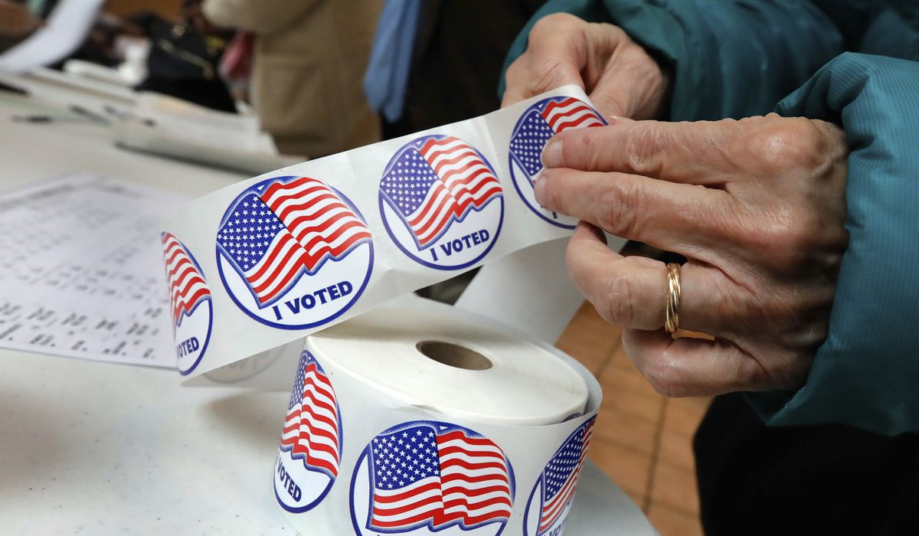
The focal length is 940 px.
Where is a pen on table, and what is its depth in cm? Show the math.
Pixel: (50, 119)
Edges: (13, 119), (97, 122)
Size in pixels = √((97 − 13)² + (122 − 119)²) = 84 px
Actual size ≈ 13.0 cm
Depth = focal length × actual size / size in pixels = 940 × 13.0 / 84 = 145.5 cm
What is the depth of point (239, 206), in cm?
56.9
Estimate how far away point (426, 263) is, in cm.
59.8
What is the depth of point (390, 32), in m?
1.257
